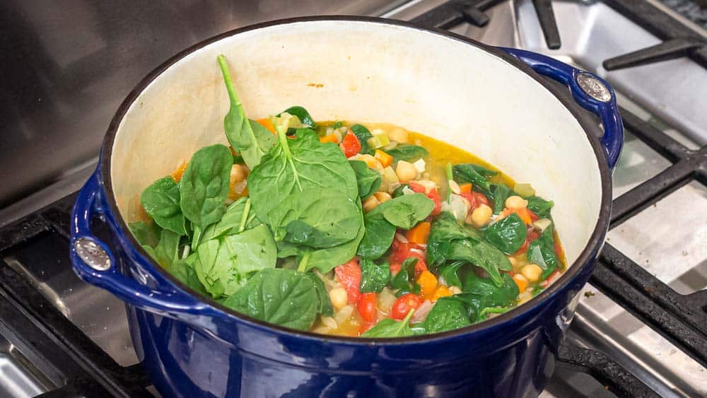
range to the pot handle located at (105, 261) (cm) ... 56.3
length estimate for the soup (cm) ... 22.9
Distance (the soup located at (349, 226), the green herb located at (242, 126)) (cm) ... 9.2
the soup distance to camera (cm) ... 66.3
